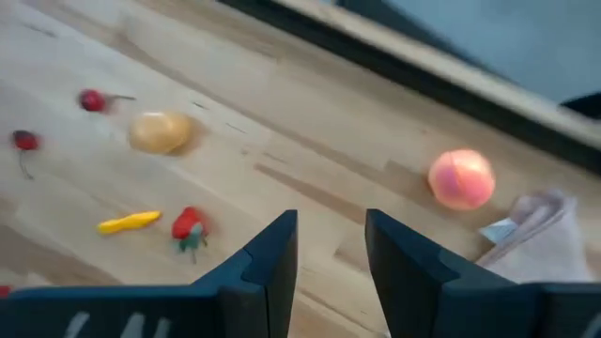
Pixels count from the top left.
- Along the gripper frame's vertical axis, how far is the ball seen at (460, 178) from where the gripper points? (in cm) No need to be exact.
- Down 4 cm
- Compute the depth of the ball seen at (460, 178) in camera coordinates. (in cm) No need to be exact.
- Roughly 25 cm
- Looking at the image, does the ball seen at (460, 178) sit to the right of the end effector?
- Yes
